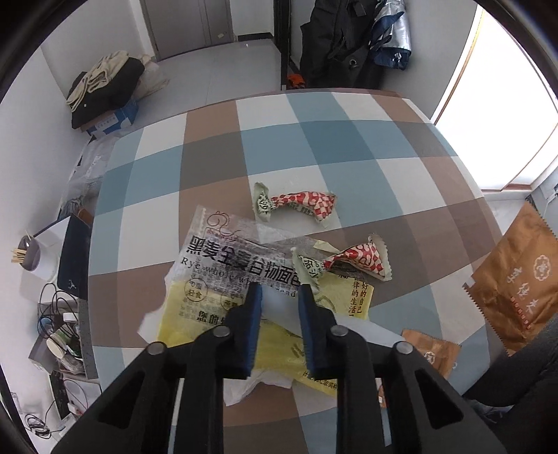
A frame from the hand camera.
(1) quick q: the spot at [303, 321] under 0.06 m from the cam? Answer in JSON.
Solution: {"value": false}
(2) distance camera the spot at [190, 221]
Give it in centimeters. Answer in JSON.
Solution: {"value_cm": 16.3}
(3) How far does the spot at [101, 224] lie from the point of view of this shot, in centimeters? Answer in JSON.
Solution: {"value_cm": 16.2}
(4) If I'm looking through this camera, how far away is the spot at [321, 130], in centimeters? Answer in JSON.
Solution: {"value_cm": 20.4}
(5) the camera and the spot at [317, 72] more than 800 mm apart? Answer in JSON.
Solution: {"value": false}
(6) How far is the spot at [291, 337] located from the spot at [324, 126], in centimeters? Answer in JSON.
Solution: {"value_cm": 20.5}
